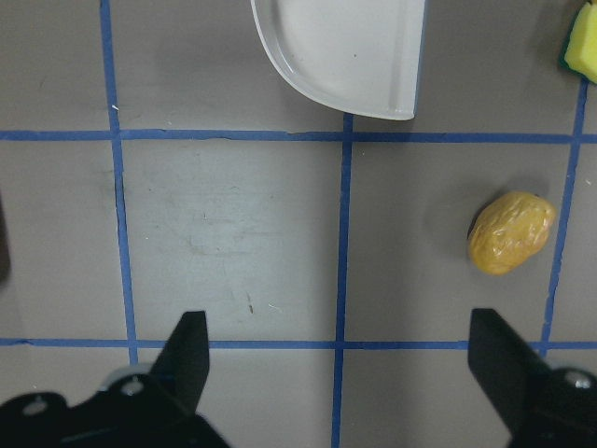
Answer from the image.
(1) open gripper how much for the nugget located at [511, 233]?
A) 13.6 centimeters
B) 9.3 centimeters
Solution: B)
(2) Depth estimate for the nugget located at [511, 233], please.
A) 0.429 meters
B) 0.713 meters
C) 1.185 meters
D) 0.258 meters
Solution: A)
